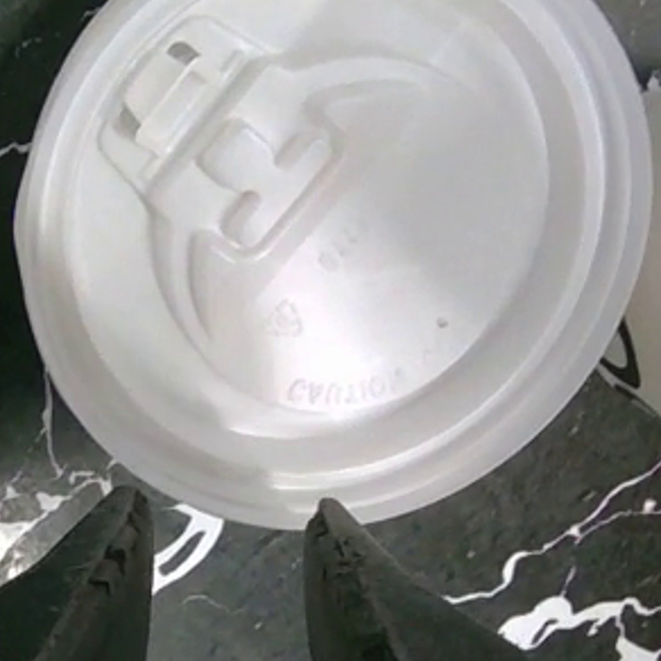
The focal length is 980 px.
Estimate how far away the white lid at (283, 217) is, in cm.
14.1
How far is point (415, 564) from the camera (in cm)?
20.8
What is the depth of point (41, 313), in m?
0.14
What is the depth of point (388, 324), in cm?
15.0
